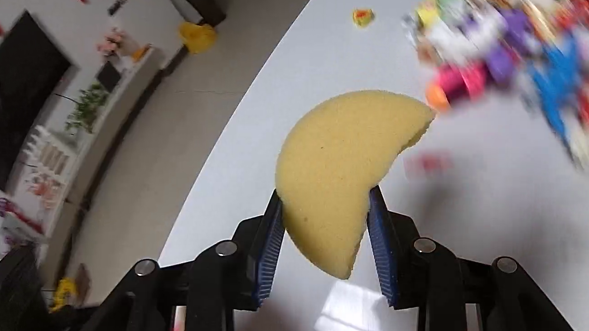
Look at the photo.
Query: how wide would u say the yellow sponge near x=342, y=147 is
Tell me briefly.
Result: It's about 4.3 cm across.
Query: Estimate the camera's range to the yellow sponge near x=342, y=147. Tell me briefly.
Result: Somewhere near 11.9 cm.
